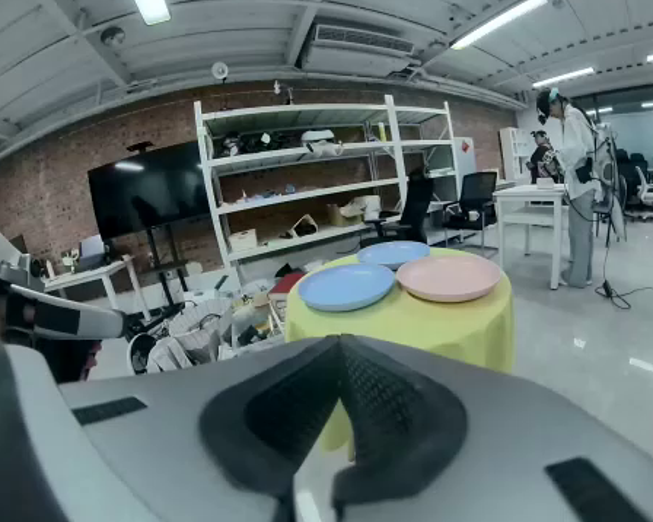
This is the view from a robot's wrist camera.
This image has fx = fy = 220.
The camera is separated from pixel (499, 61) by 2.17 metres.
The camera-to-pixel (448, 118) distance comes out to 2.28 metres.
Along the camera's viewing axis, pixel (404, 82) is 2.48 metres out.
